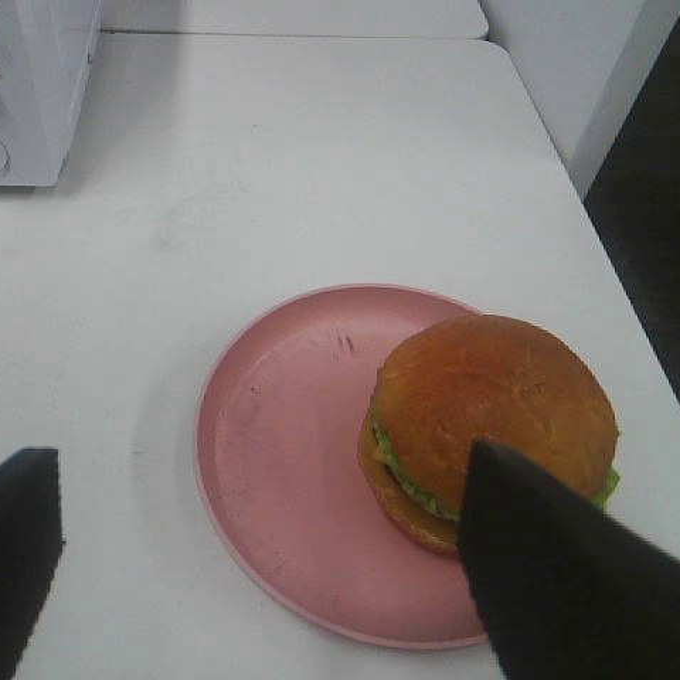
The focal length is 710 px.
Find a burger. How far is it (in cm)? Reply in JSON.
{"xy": [488, 425], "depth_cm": 30.2}
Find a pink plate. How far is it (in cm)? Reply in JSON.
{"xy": [275, 469], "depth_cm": 38.5}
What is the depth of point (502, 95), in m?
0.639
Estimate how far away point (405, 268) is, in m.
0.495
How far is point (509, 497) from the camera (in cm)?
10.2
